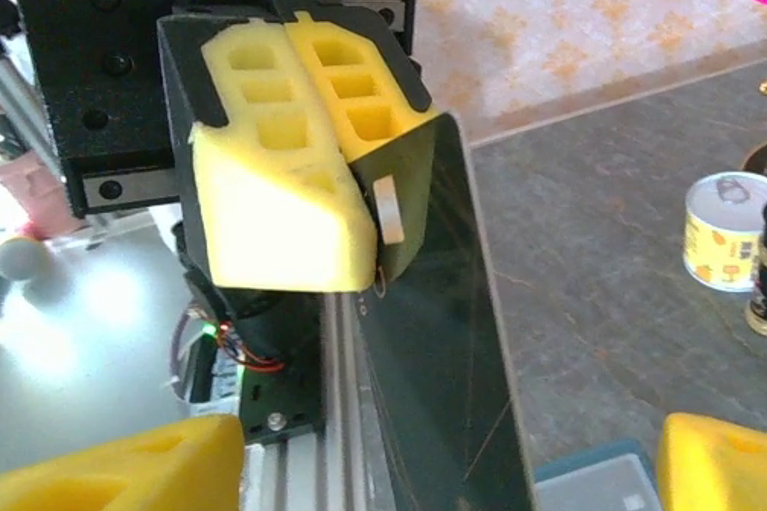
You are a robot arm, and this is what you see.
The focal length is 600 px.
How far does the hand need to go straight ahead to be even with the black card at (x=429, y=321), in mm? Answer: 10
